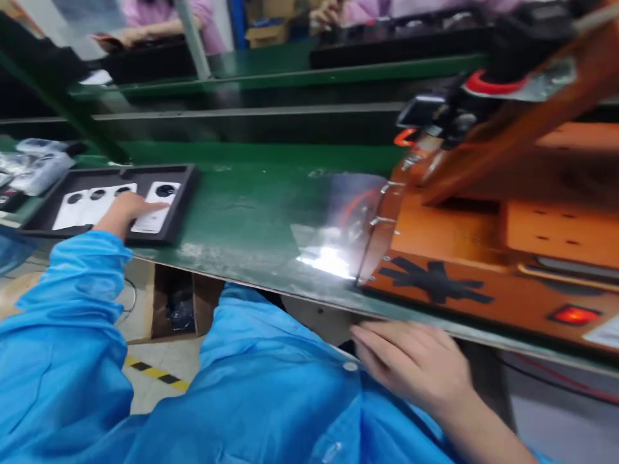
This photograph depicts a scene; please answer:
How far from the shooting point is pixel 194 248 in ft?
1.280

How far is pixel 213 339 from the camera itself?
0.445 m

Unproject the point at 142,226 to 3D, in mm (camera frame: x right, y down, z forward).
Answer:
(-368, -18, 375)

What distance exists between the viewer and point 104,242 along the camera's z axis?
0.229 m

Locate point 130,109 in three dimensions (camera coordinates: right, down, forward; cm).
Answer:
(-103.5, -99.6, 97.6)

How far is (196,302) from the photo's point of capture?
0.603 metres

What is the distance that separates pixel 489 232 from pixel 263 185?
0.372 metres

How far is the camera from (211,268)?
37.0 centimetres

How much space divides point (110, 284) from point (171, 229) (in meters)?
0.182

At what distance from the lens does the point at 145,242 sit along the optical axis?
1.141 feet

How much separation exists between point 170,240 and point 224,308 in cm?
27.9

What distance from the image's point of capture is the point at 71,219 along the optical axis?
0.365 metres

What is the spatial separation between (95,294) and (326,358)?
1.272ft

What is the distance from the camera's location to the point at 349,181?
0.524m

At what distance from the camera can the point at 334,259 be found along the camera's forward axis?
544 mm

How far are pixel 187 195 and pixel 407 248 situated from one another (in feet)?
1.441

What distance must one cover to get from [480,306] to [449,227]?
13.4 cm

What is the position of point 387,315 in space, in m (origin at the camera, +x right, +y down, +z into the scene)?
(0.112, 0.175, 0.385)
